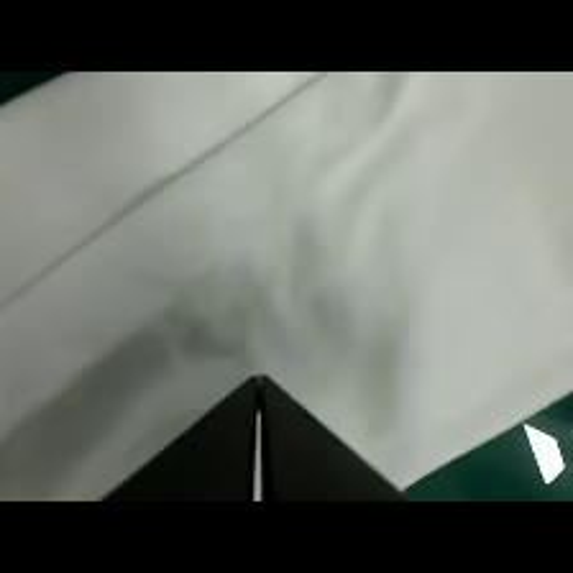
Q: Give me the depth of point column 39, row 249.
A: around 15.4cm
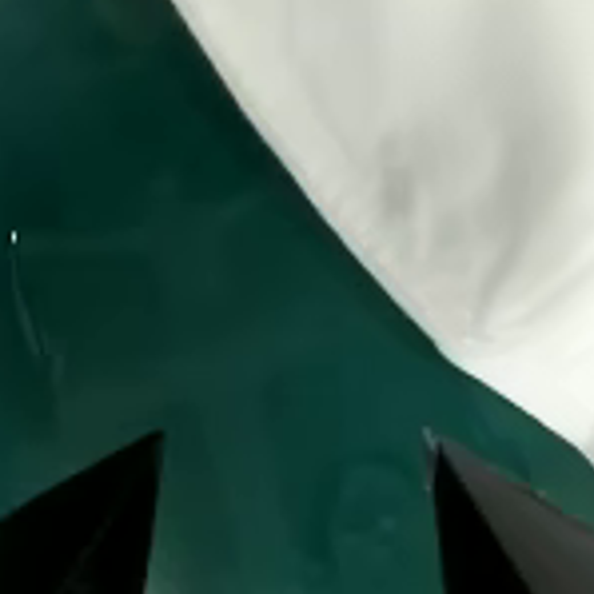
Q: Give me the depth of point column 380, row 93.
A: around 20.2cm
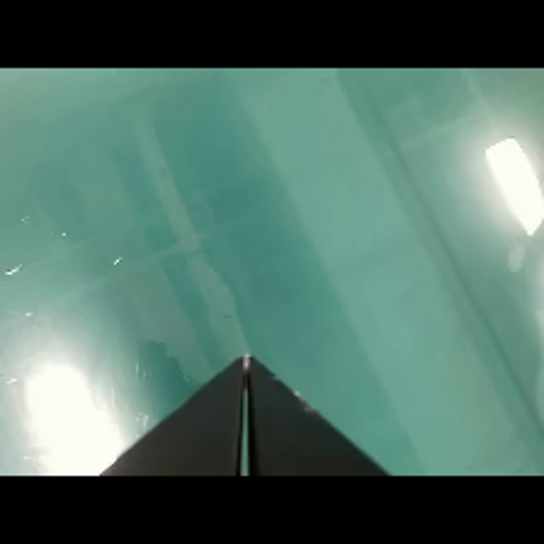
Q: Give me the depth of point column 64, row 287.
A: around 44.0cm
